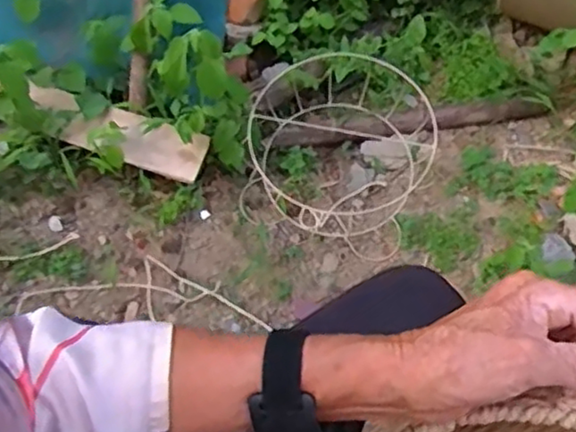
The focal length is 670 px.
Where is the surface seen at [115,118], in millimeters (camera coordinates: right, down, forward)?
(-280, -159, 1087)

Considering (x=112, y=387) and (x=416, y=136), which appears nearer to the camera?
(x=112, y=387)

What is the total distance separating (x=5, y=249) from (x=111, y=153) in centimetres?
23.0

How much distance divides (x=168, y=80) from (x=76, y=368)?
2.661ft

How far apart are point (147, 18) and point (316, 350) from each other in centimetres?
82.3

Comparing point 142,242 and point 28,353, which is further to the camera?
point 142,242

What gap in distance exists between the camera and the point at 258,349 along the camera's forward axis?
0.353m

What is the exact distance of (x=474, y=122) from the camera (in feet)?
3.957

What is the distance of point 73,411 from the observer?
1.113 ft

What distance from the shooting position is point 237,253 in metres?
1.072

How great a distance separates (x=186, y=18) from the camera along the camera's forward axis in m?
1.035

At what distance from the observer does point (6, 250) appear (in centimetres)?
107.4

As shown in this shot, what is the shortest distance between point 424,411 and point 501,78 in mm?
968

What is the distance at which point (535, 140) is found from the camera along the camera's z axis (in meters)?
1.205

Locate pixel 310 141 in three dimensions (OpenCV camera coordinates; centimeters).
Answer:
(3.9, -12.9, 115.6)

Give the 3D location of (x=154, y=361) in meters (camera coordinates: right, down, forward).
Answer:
(-0.070, 0.076, 0.349)

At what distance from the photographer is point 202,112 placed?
1.002 meters

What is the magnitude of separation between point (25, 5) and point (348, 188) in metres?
0.658

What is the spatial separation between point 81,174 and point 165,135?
0.181m

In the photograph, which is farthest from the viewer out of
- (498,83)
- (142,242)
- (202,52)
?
(498,83)

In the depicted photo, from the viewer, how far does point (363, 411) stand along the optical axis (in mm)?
349

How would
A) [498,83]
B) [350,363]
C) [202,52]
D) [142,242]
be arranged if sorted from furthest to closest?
[498,83]
[142,242]
[202,52]
[350,363]

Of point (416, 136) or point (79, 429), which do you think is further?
point (416, 136)
